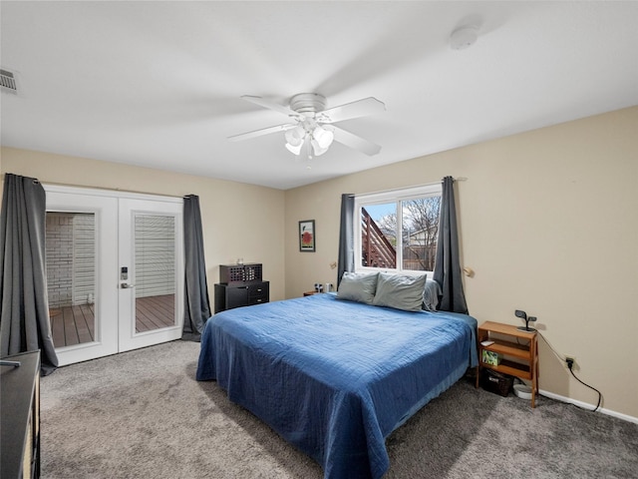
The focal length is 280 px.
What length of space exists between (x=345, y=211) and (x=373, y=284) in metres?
1.29

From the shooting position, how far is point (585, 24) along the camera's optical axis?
54.3 inches

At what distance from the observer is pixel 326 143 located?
6.77 feet

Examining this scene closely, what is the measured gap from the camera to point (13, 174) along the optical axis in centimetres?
295

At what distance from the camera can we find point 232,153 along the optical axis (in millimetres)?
3285

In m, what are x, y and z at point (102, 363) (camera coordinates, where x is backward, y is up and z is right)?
(-3.30, -1.46, -2.55)

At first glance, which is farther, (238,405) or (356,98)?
(238,405)

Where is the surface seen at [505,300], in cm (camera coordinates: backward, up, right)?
(-284, -62, 189)

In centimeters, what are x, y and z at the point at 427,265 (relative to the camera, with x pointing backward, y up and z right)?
(-358, -34, 138)

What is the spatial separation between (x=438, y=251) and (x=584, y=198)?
1.33 meters

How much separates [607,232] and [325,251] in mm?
3336

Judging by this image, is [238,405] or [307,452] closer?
[307,452]

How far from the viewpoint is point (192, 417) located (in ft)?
7.44

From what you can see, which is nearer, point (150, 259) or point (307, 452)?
point (307, 452)

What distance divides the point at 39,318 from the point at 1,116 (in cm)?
205

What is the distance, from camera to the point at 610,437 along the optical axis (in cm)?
202

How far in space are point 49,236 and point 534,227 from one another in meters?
5.18

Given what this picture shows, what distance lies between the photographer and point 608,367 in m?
2.29

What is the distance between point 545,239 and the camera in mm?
2600

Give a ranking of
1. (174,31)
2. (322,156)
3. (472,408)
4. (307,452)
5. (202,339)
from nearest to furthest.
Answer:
(174,31), (307,452), (472,408), (202,339), (322,156)

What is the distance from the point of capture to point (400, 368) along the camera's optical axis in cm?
181

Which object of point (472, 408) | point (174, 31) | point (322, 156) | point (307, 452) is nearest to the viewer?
point (174, 31)

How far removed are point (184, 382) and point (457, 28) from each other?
3518 mm
